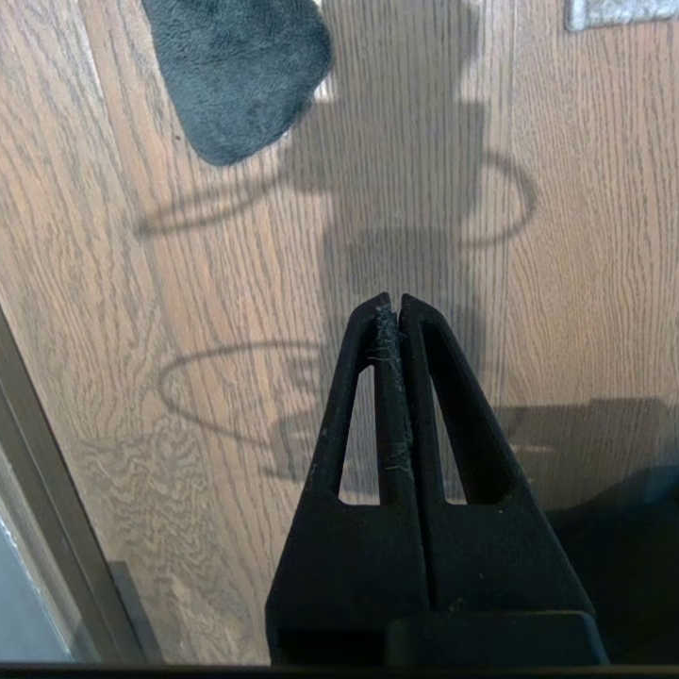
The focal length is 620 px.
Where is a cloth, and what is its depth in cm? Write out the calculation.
Location: (238, 70)
Edges: (164, 83), (320, 83)
Span in pixels = 320 - 164 = 156 px
Actual span ≈ 8.9 cm
Distance from the camera = focal length × actual span / span in pixels = 620 × 8.9 / 156 = 35.4 cm
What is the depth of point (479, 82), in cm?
37.6
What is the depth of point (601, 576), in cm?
44.1
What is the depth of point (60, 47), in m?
0.364
